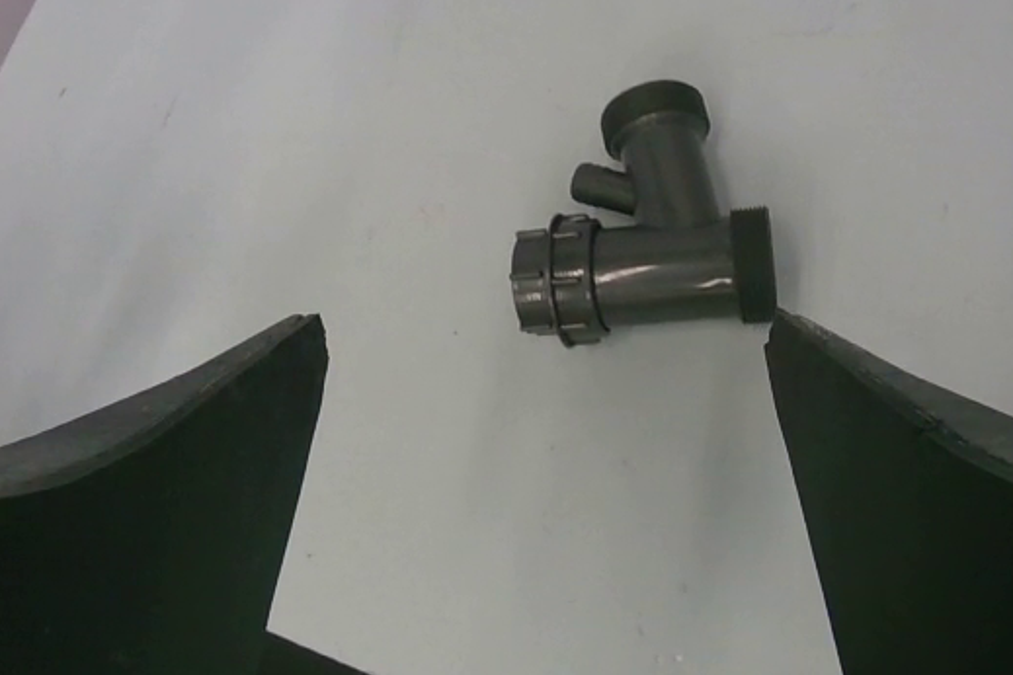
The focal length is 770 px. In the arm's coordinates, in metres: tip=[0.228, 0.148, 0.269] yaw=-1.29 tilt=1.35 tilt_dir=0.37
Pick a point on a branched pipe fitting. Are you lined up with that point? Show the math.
Branched pipe fitting: pixel (691, 262)
Going straight down, the gripper lands at: (737, 486)
Offset right in the picture ≈ -0.002 m
Offset up in the picture ≈ 0.096 m
Picture right, in the arm's axes = (cos(yaw), sin(yaw)) = (cos(-1.29), sin(-1.29)) = (0.277, -0.961)
Picture up, in the arm's axes = (-sin(yaw), cos(yaw)) = (0.961, 0.277)
Move = offset right * picture right + offset up * picture up = -0.002 * (0.277, -0.961) + 0.096 * (0.961, 0.277) = (0.092, 0.029) m
New position = tip + move = (0.228, 0.148) + (0.092, 0.029) = (0.320, 0.177) m
Distance to move = sqrt(0.092^2 + 0.029^2) = 0.096 m
Lined up (within 0.02 m)? 0.096 >= 0.02, so no
